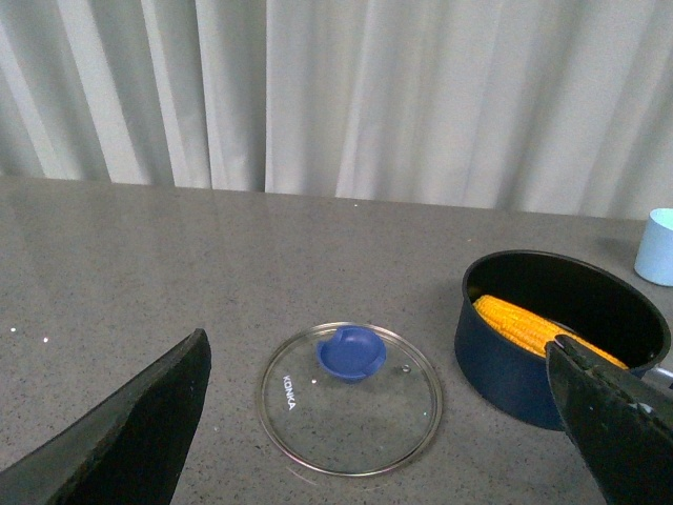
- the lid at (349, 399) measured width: 0.167 m.
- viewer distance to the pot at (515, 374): 0.343 m.
